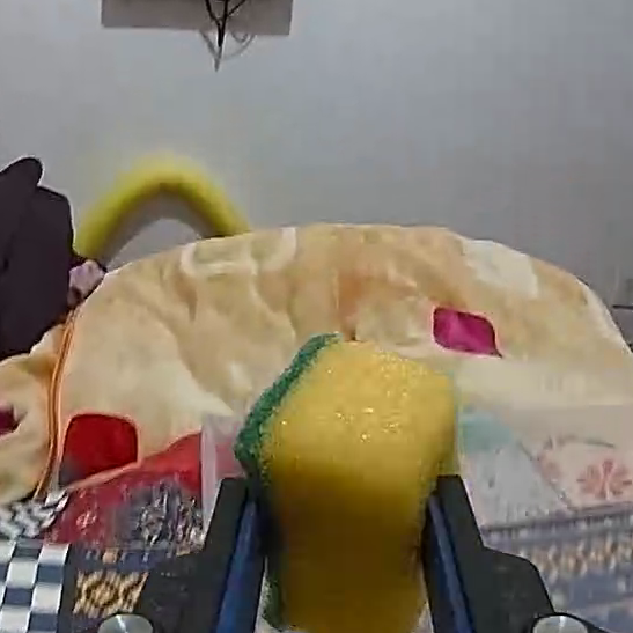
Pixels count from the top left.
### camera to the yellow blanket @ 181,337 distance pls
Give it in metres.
Maybe 0.796 m.

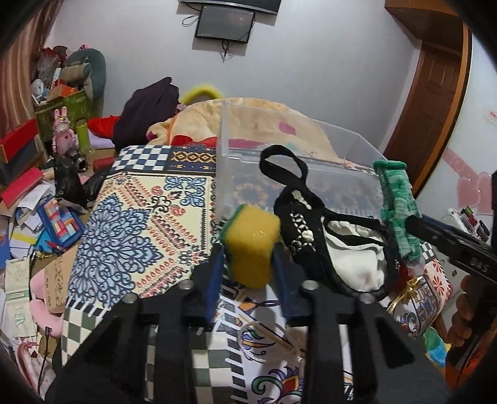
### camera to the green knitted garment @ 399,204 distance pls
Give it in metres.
Maybe 0.144 m.

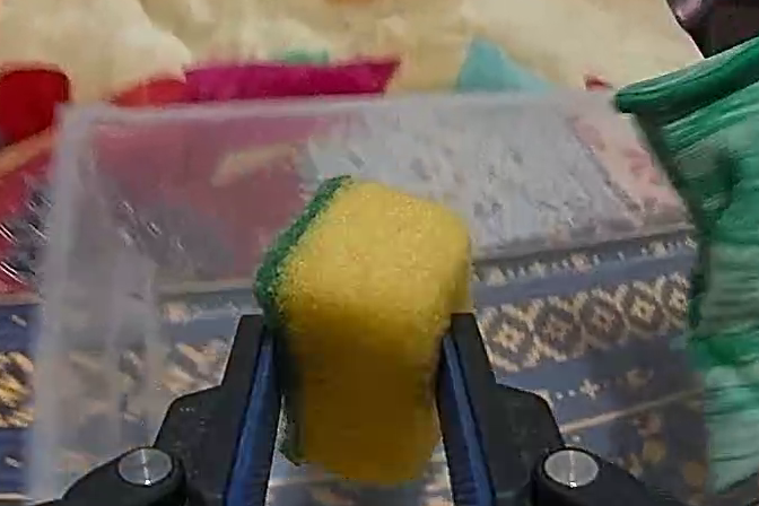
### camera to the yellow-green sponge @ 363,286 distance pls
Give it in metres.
Maybe 0.105 m.

